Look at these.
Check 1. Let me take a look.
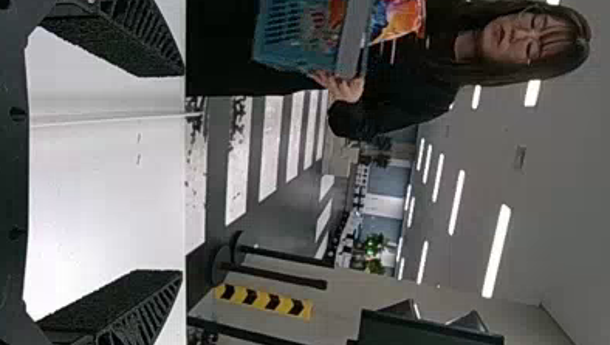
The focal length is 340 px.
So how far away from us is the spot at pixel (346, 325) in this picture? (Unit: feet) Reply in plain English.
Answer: 8.1 ft from the camera.
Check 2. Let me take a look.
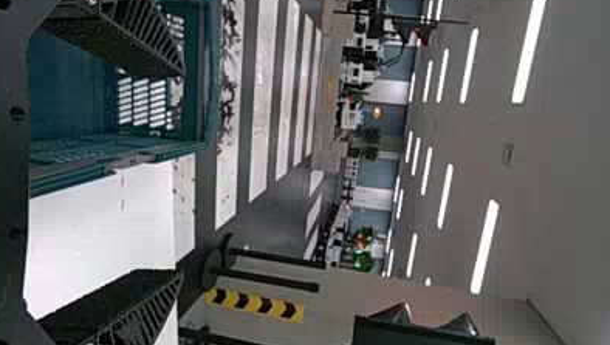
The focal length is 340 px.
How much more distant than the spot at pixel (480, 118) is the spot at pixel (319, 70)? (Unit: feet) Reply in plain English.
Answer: It's 4.4 ft farther away.
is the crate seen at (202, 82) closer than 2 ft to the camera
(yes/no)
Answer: yes
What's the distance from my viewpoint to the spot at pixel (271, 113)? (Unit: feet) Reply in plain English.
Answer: Roughly 12.3 ft from the viewpoint.
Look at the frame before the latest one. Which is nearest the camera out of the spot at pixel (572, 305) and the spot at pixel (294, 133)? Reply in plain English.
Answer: The closer one is the spot at pixel (572, 305).
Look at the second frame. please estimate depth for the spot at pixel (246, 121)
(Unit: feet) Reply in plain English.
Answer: Depth: 10.1 ft.
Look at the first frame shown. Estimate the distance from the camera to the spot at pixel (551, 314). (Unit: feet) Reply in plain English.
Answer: 8.8 ft.
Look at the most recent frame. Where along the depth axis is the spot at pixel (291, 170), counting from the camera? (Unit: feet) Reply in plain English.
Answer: It's roughly 16.7 ft from the lens.
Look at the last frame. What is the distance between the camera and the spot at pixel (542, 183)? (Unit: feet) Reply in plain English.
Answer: I'd estimate 9.7 ft.
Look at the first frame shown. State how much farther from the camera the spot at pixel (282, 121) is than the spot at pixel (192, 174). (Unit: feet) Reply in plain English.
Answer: I'd say 5.5 ft.
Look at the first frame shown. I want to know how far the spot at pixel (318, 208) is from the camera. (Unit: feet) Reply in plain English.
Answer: I'd say 23.2 ft.
